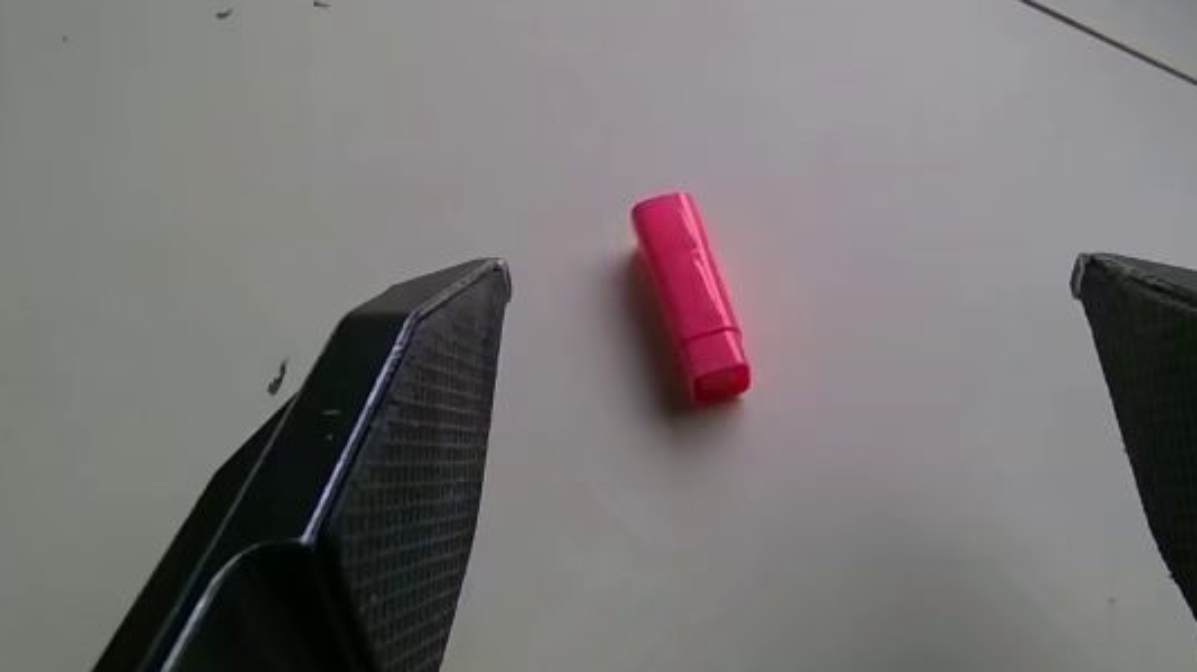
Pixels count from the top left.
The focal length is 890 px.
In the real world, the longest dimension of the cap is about 1.3 inches.
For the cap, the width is 0.4 inches.
